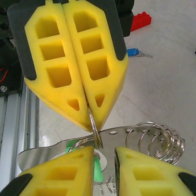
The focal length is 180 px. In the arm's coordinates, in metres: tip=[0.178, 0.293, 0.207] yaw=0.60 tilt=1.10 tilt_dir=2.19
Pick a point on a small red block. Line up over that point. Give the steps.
Small red block: pixel (141, 21)
Going straight down, the gripper lands at: (110, 195)
Offset right in the picture ≈ 0.094 m
Offset up in the picture ≈ 0.385 m
Picture right, in the arm's axes = (cos(yaw), sin(yaw)) = (cos(0.60), sin(0.60)) = (0.825, 0.565)
Picture up, in the arm's axes = (-sin(yaw), cos(yaw)) = (-0.565, 0.825)
Move = offset right · picture right + offset up · picture up = 0.094 · (0.825, 0.565) + 0.385 · (-0.565, 0.825) = (-0.140, 0.371) m
New position = tip + move = (0.178, 0.293) + (-0.140, 0.371) = (0.038, 0.664) m
Length of the move = √((-0.140)² + 0.371²) = 0.397 m
Lined up before the move (within 0.02 m)? 0.397 ≥ 0.02, so no
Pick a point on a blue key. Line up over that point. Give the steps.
Blue key: pixel (133, 52)
Going straight down, the gripper lands at: (110, 195)
Offset right in the picture ≈ 0.063 m
Offset up in the picture ≈ 0.283 m
Picture right, in the arm's axes = (cos(yaw), sin(yaw)) = (cos(0.60), sin(0.60)) = (0.825, 0.565)
Picture up, in the arm's axes = (-sin(yaw), cos(yaw)) = (-0.565, 0.825)
Move = offset right · picture right + offset up · picture up = 0.063 · (0.825, 0.565) + 0.283 · (-0.565, 0.825) = (-0.108, 0.269) m
New position = tip + move = (0.178, 0.293) + (-0.108, 0.269) = (0.070, 0.562) m
Length of the move = √((-0.108)² + 0.269²) = 0.290 m
Lined up before the move (within 0.02 m)? 0.290 ≥ 0.02, so no
